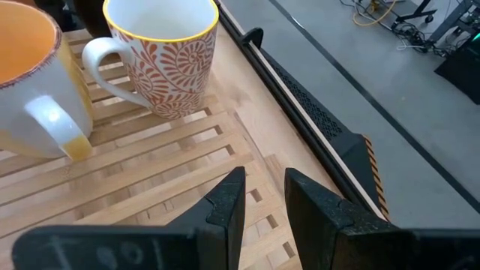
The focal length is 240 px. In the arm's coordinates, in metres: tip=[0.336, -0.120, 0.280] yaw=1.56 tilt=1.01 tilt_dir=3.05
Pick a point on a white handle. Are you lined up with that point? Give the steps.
White handle: at (43, 109)
Where the gripper would land if it went straight down: (237, 243)
Error right in the picture ≈ -0.131 m
Error up in the picture ≈ 0.052 m
Picture right, in the arm's axes = (cos(yaw), sin(yaw)) = (cos(1.56), sin(1.56)) = (0.011, 1.000)
Picture up, in the arm's axes = (-sin(yaw), cos(yaw)) = (-1.000, 0.011)
Move = error right * picture right + error up * picture up = -0.131 * (0.011, 1.000) + 0.052 * (-1.000, 0.011) = (-0.053, -0.130) m
Goal = tip + move = (0.336, -0.120) + (-0.053, -0.130) = (0.283, -0.250) m
Distance to move = sqrt((-0.053)^2 + (-0.130)^2) = 0.140 m
Lined up (within 0.02 m)? 0.140 >= 0.02, so no
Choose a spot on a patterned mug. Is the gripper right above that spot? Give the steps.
Patterned mug: at (163, 30)
Where the gripper would land if it went straight down: (237, 243)
Error right in the picture ≈ -0.081 m
Error up in the picture ≈ 0.163 m
Picture right, in the arm's axes = (cos(yaw), sin(yaw)) = (cos(1.56), sin(1.56)) = (0.011, 1.000)
Picture up, in the arm's axes = (-sin(yaw), cos(yaw)) = (-1.000, 0.011)
Move = error right * picture right + error up * picture up = -0.081 * (0.011, 1.000) + 0.163 * (-1.000, 0.011) = (-0.164, -0.079) m
Goal = tip + move = (0.336, -0.120) + (-0.164, -0.079) = (0.172, -0.199) m
Distance to move = sqrt((-0.164)^2 + (-0.079)^2) = 0.182 m
Lined up (within 0.02 m)? 0.182 >= 0.02, so no
